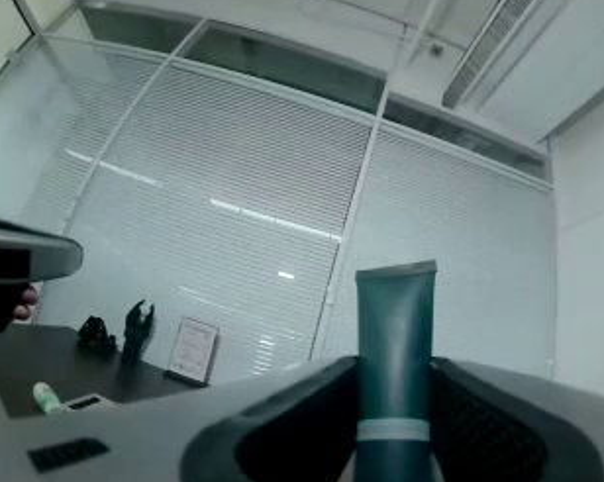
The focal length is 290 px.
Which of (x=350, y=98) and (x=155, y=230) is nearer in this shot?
(x=155, y=230)

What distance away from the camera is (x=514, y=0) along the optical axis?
2.909 ft

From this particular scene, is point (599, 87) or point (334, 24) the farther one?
point (334, 24)

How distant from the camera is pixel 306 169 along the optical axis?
1459 millimetres

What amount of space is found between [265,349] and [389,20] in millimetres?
2284

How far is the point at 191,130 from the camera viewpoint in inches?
58.70

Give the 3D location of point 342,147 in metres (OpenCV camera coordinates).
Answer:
(0.197, -0.489, 1.503)

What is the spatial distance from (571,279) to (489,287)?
1.723ft

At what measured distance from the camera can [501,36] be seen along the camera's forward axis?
42.01 inches

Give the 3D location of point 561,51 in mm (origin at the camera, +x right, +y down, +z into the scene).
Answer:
(1246, -970, 925)

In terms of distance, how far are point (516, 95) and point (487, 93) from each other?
191mm

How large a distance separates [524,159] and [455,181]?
2.216 ft

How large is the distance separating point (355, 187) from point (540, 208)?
1183 millimetres

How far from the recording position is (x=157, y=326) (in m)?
1.244

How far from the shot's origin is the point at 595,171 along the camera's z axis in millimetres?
1107

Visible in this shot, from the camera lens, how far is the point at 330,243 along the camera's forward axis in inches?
53.82

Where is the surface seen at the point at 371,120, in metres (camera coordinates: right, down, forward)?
(0.366, -0.677, 1.541)

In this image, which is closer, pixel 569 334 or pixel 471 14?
pixel 569 334

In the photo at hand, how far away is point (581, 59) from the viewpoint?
0.887 metres

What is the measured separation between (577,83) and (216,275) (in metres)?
2.099

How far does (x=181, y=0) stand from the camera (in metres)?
1.760
